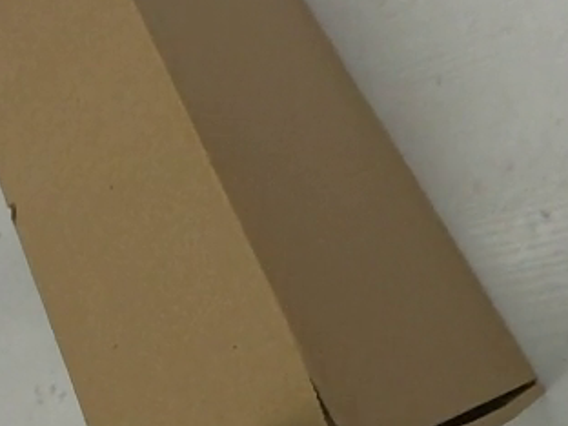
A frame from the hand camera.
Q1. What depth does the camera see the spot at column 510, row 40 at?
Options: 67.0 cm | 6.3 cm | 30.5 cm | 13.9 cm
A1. 30.5 cm

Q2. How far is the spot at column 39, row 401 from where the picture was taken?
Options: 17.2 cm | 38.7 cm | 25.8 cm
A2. 38.7 cm

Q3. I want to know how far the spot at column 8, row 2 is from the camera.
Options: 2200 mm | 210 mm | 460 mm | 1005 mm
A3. 210 mm

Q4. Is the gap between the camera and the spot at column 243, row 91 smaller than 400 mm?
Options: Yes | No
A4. Yes

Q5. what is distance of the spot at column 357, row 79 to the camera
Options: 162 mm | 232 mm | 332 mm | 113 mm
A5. 332 mm

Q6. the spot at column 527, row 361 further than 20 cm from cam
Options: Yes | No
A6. Yes

